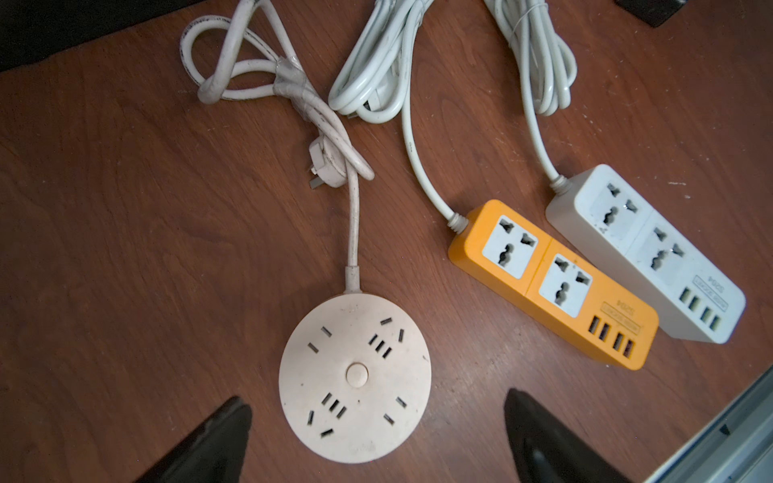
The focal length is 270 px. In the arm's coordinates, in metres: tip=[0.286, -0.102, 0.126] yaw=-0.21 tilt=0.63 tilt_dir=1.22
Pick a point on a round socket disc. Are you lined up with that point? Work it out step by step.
Round socket disc: at (355, 376)
Where the gripper would land if lowered vertically: (369, 348)
Offset right in the picture ≈ -0.009 m
Offset up in the picture ≈ -0.016 m
Picture right, in the arm's axes = (cos(yaw), sin(yaw)) = (cos(-0.21), sin(-0.21)) = (0.978, -0.208)
Picture up, in the arm's axes = (-sin(yaw), cos(yaw)) = (0.208, 0.978)
Move = offset right × picture right + offset up × picture up = -0.009 × (0.978, -0.208) + (-0.016) × (0.208, 0.978) = (-0.012, -0.014) m
Goal = tip + move = (0.286, -0.102) + (-0.012, -0.014) = (0.274, -0.116) m
Distance to move = √((-0.012)² + (-0.014)²) = 0.018 m
Lined up (within 0.02 m)? 0.018 < 0.02, so yes
